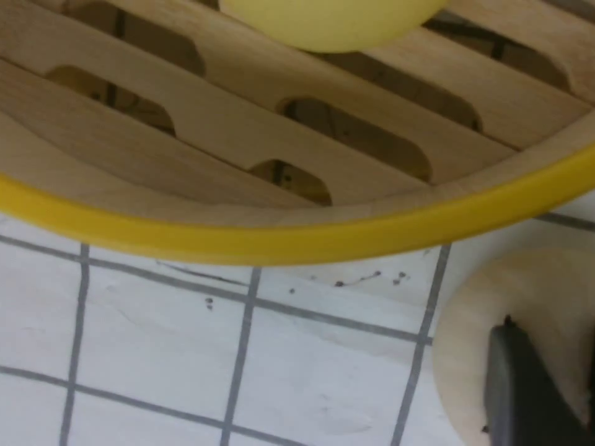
The front-to-back separation from the spot at (545, 412) back to the spot at (562, 20) is 2.2 cm.
Of the spot at (393, 44) and the spot at (39, 406), the one with the larger depth is the spot at (39, 406).
Straight-line distance, the spot at (217, 412) to the spot at (68, 218): 8.9 cm.
Looking through the camera, the spot at (269, 321) is about 15.6 cm away.
From where the picture was taken, the spot at (68, 218) is about 9.6 cm away.
The camera is separated from the spot at (217, 412) by 16.4 cm.
